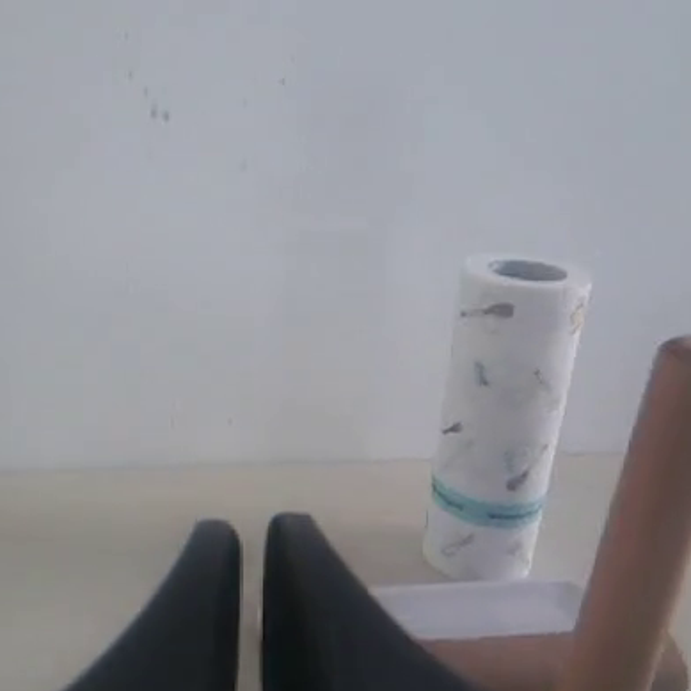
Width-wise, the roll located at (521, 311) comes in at 8 centimetres.
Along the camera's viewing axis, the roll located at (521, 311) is 56 centimetres out.
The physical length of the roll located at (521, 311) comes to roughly 24 centimetres.
